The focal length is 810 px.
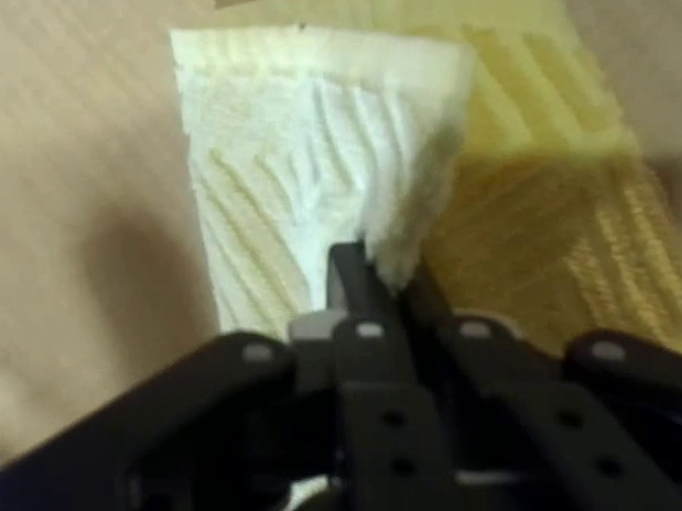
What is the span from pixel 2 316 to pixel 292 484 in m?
0.225

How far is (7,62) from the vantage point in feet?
0.877

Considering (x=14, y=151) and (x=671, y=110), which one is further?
(x=14, y=151)

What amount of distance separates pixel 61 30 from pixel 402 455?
8.30 inches

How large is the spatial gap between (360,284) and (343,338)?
0.024m

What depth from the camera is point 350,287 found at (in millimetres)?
152

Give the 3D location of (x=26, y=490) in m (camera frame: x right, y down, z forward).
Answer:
(-0.036, 0.027, 0.089)

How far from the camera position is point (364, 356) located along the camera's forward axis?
0.408 feet

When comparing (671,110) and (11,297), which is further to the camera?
(11,297)

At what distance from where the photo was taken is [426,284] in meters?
0.153

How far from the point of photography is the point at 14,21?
0.853 feet

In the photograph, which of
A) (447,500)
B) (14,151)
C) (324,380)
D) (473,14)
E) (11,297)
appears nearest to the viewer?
(447,500)

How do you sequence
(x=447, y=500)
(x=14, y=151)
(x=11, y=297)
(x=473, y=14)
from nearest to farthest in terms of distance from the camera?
(x=447, y=500) < (x=473, y=14) < (x=14, y=151) < (x=11, y=297)

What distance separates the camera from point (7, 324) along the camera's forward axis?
0.313 meters

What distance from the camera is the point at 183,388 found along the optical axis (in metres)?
0.111

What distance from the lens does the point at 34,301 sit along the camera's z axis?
30.2 cm

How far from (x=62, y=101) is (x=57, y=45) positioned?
19 millimetres

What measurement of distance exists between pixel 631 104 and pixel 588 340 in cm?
9.1

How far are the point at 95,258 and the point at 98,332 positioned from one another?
0.031 m

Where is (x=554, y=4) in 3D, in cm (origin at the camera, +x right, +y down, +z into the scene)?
(5.0, -6.0, 19.8)

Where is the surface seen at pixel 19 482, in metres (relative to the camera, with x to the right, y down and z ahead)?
(-0.037, 0.026, 0.090)

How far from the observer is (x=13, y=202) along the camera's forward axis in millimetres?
288

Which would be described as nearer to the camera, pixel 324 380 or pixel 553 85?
pixel 324 380
